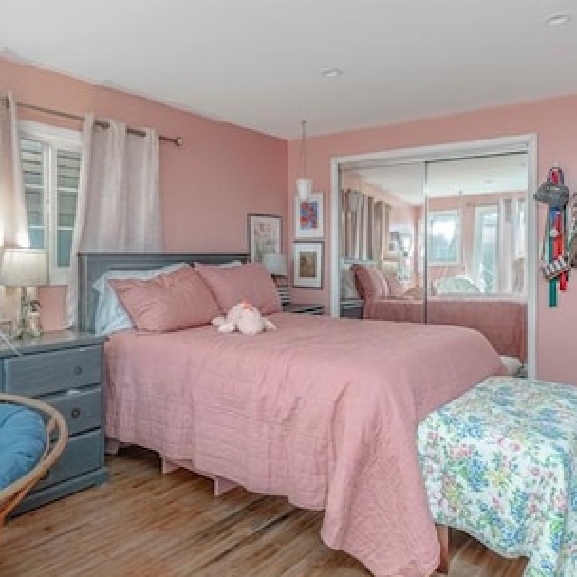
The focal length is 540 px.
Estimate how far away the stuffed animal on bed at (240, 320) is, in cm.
320.7
